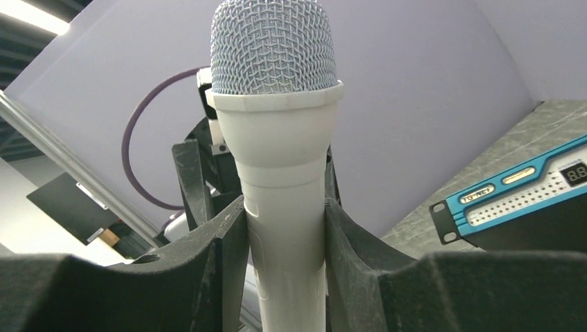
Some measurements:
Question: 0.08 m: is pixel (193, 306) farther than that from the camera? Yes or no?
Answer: No

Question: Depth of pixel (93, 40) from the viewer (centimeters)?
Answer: 69 cm

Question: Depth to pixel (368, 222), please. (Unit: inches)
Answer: 34 in

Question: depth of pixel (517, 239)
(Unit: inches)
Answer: 11 in

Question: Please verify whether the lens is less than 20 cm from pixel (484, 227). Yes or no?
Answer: No

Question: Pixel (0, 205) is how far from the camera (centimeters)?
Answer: 281 cm

